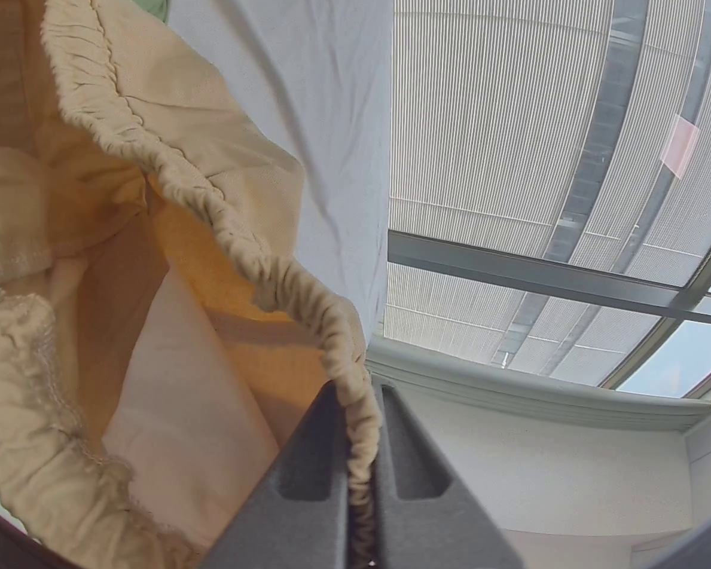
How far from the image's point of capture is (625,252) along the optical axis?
1.18 m

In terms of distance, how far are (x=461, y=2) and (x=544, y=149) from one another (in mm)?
632

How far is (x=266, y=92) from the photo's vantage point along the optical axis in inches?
14.39

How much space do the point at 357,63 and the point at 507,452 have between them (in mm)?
2314

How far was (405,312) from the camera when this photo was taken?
1844 mm

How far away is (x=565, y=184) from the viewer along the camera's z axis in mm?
1079

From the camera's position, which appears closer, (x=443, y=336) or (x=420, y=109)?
(x=420, y=109)

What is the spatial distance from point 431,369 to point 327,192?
5.078 feet

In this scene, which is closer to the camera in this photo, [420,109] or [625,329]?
[420,109]

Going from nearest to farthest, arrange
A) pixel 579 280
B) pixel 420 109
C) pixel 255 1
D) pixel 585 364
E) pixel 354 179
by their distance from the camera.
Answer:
1. pixel 255 1
2. pixel 354 179
3. pixel 420 109
4. pixel 579 280
5. pixel 585 364

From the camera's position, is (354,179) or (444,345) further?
(444,345)

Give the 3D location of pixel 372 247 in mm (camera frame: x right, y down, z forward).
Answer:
(63, -137, 1164)

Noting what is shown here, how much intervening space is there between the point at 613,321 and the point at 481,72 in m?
1.43

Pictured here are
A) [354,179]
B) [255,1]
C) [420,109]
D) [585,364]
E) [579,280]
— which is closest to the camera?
[255,1]

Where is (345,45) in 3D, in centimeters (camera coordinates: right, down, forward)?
(-2.1, -49.1, 52.3)

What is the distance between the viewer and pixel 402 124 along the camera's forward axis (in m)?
1.14

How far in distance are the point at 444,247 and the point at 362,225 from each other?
0.66m

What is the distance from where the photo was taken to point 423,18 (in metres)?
0.81

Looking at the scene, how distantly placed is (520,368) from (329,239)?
1.72 meters

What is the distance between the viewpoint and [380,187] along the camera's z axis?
108.5 centimetres

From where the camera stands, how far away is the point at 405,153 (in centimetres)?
123.8

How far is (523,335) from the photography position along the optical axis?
5.443ft

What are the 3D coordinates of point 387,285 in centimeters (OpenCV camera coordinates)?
(16.7, 1.0, 165.2)
